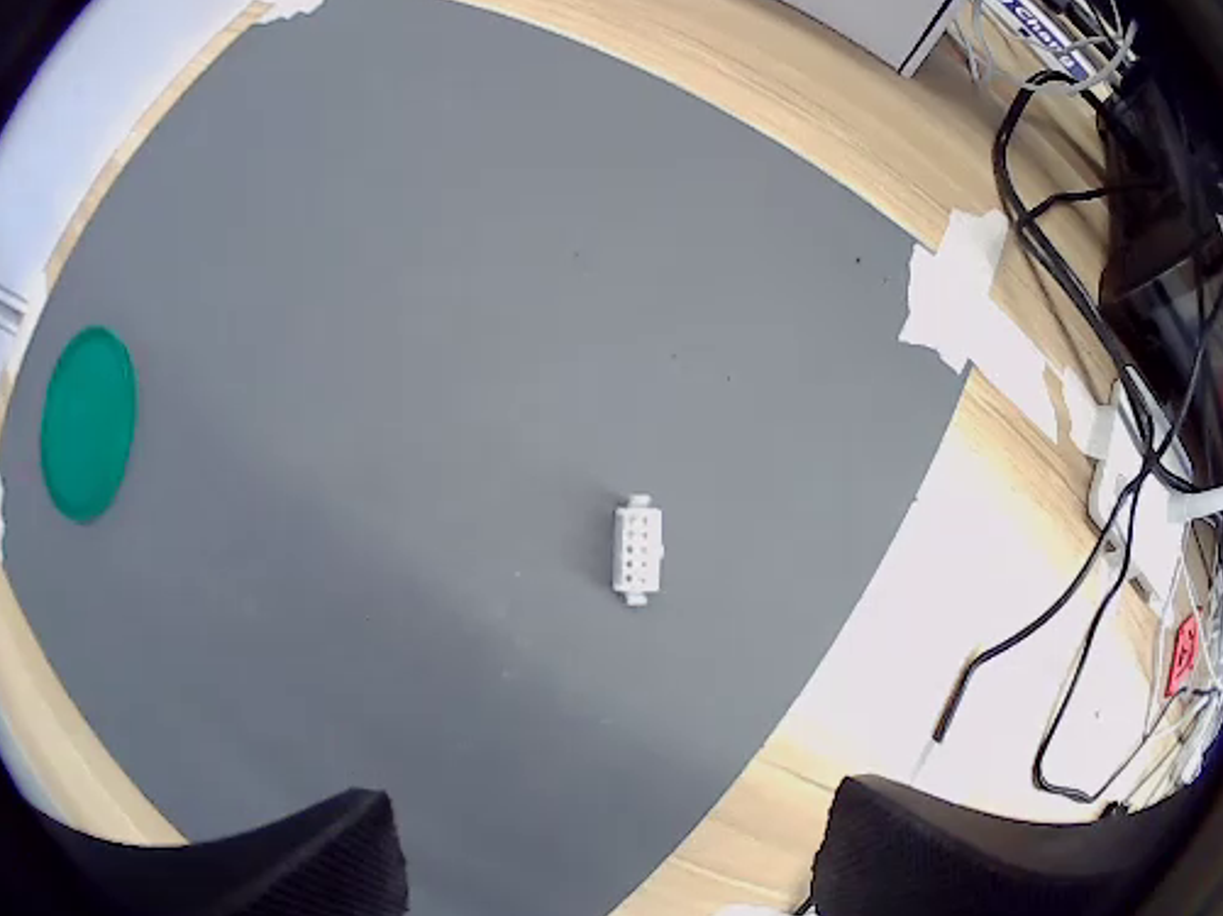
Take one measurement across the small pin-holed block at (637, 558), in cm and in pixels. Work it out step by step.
Real span ≈ 3.2 cm
Opposite edges: (635, 607), (640, 494)
Span in pixels = √((640 − 635)² + (607 − 494)²) = 113 px
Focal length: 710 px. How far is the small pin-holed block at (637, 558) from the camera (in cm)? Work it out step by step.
Distance = focal length × real span / span in pixels = 710 × 3.2 / 113 = 20.1 cm
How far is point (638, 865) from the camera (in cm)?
19.0
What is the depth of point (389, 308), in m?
0.217
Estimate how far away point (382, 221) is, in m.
0.222
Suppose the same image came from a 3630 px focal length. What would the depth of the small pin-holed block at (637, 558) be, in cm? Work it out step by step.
Distance = focal length × real span / span in pixels = 3630 × 3.2 / 113 = 102.8 cm
